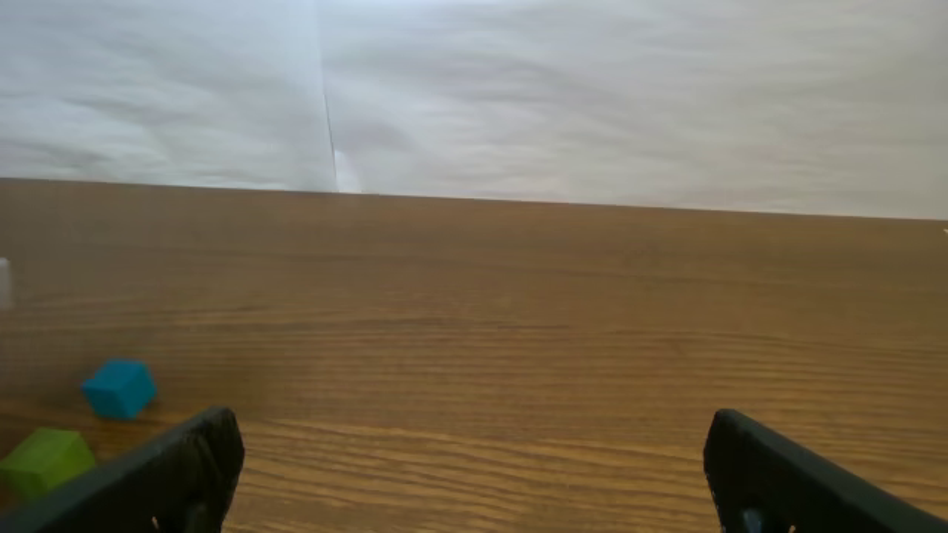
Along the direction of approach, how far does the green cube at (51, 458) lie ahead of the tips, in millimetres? About 103 millimetres.
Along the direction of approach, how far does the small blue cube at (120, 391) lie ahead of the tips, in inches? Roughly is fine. The small blue cube at (120, 391): 6 inches.
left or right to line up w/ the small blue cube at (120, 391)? Confirmed: left.
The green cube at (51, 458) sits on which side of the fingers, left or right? Left, judging by the image.
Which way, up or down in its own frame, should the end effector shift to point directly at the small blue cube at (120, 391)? It's down.
